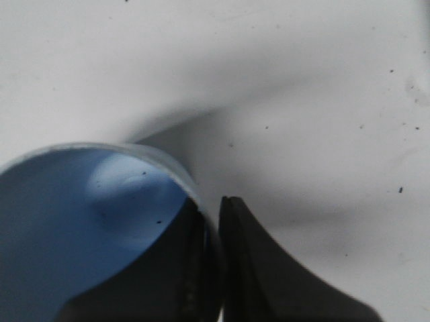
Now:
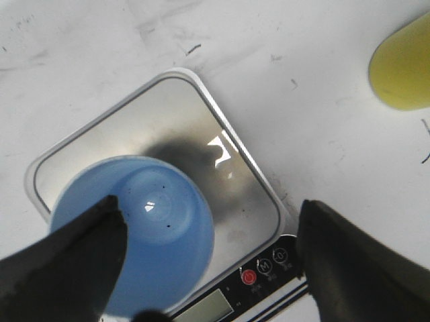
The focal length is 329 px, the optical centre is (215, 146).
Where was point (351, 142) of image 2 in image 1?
out of view
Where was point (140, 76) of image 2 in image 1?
out of view
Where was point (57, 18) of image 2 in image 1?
out of view
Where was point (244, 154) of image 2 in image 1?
out of view
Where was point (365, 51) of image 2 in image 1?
out of view
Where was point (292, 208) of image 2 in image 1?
out of view
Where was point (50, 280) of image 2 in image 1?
on the gripper
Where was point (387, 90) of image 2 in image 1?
out of view
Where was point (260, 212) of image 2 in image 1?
out of view
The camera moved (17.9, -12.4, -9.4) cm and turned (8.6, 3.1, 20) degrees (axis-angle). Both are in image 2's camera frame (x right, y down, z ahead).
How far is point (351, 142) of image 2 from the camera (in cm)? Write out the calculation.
In image 1: out of view, so can't triangulate
Depth ~ 27.0 cm
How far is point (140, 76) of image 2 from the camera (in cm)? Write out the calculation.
In image 1: out of view, so can't triangulate
Depth ~ 26.3 cm
